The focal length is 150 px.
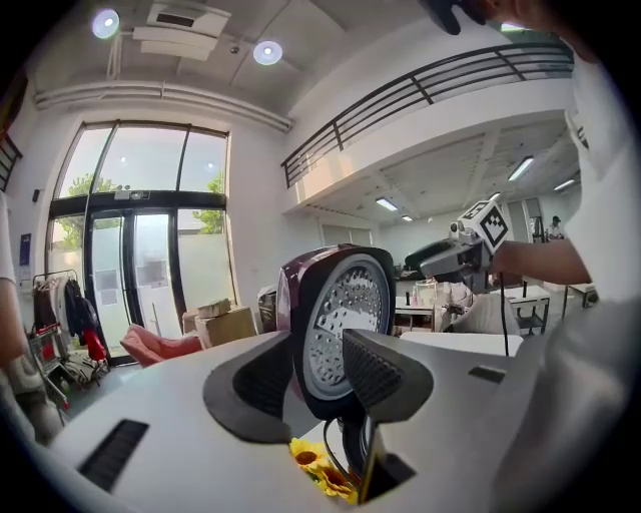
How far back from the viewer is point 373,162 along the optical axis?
71.39 inches

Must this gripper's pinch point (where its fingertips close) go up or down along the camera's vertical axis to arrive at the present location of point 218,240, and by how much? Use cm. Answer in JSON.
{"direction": "up", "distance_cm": 34.9}

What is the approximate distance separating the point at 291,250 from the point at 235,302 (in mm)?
1618

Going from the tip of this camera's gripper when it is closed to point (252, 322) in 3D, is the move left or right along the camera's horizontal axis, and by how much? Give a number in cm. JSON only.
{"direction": "left", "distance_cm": 76.1}

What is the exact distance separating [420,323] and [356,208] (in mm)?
3762

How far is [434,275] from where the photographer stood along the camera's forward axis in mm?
209

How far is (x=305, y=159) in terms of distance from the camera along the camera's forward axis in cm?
291.4

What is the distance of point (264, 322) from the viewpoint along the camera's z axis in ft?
7.196

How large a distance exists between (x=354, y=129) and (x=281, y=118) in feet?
7.307

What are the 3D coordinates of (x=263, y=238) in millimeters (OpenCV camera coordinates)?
(-1072, -359, 2973)

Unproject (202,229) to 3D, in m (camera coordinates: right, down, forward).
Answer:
(-2.088, -0.490, 2.375)

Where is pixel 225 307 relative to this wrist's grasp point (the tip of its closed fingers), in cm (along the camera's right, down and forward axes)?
(-94.2, 46.9, 127.0)

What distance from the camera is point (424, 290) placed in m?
3.766

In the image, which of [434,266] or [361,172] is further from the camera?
[361,172]

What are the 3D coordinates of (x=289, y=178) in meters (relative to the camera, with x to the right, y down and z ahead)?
(-0.642, -1.882, 3.387)

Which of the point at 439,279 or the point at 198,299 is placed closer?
the point at 439,279

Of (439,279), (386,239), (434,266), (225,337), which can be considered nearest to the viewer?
(434,266)

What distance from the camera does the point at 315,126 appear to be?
9.041 ft

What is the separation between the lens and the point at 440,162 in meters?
2.064

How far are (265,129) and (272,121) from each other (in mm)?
309

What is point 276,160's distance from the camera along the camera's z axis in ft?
11.091

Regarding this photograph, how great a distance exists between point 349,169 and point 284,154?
8.067ft

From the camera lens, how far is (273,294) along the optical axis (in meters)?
2.051

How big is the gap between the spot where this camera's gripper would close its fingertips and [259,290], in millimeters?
2942

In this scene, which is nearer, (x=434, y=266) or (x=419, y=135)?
(x=434, y=266)

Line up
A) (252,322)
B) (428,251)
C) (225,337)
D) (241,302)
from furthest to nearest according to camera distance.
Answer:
(241,302) > (252,322) > (225,337) > (428,251)

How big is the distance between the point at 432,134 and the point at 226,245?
360.7cm
